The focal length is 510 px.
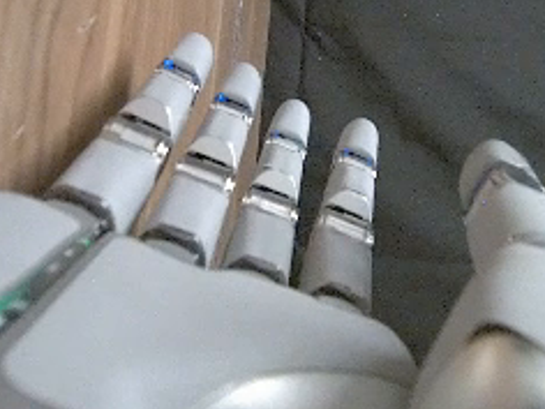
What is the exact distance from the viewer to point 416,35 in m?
0.711

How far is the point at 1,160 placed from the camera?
12.0 centimetres

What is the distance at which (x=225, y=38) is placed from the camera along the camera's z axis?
1.241 feet

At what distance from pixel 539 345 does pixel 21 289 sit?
6.0cm

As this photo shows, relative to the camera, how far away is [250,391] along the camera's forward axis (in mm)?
63

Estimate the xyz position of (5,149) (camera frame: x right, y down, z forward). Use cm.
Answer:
(-6.1, -1.2, 12.1)

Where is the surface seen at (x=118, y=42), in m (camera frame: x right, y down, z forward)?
(-0.053, -0.053, 0.178)

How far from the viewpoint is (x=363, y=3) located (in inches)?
27.98

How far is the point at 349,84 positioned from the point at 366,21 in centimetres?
9.0

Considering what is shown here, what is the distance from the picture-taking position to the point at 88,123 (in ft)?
0.534

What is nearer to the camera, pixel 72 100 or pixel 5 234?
pixel 5 234

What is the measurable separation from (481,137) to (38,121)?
677 millimetres

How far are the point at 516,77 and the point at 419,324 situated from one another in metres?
0.353

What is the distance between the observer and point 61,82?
0.142m

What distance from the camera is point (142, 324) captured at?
6.6cm

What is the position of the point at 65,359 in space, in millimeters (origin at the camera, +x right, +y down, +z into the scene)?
(-23, 16, 60)

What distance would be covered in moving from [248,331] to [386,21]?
71.2 centimetres

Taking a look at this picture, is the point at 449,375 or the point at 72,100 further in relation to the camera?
the point at 72,100

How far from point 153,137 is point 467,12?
0.719 meters

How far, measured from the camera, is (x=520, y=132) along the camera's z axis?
706 millimetres
